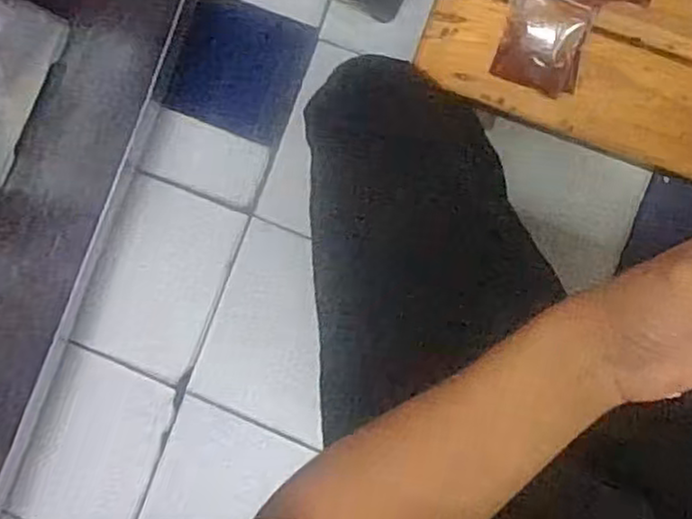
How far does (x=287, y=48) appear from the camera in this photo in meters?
1.13

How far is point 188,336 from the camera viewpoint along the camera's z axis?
3.973ft

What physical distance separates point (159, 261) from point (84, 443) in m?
0.30

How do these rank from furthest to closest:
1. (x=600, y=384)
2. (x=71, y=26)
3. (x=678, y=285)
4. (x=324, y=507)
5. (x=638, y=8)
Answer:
(x=71, y=26)
(x=638, y=8)
(x=324, y=507)
(x=600, y=384)
(x=678, y=285)

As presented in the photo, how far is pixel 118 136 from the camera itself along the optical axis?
4.161 feet

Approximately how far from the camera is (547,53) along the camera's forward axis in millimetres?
578

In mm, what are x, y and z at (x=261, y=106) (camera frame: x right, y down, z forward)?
(-130, -248, 1155)

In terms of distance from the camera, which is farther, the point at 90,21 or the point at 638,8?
the point at 90,21

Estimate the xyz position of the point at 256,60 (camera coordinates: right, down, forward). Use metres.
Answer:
(-0.138, -0.317, 1.133)

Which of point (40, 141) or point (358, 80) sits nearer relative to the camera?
point (358, 80)

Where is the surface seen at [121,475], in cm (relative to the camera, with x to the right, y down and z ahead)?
(-33.8, 33.0, 124.2)

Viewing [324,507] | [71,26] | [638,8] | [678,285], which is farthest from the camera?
[71,26]

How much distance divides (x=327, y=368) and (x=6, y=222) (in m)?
0.80

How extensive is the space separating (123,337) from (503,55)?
830mm

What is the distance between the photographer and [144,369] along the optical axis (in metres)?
1.22

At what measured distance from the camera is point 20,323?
1.30m

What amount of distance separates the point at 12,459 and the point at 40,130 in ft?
1.63

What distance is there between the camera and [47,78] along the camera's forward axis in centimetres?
113.3

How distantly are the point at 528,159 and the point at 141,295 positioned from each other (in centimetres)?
64.1

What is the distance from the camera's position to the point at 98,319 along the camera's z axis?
3.947ft

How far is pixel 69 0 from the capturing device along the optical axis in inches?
43.43

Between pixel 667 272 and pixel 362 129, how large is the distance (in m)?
0.36
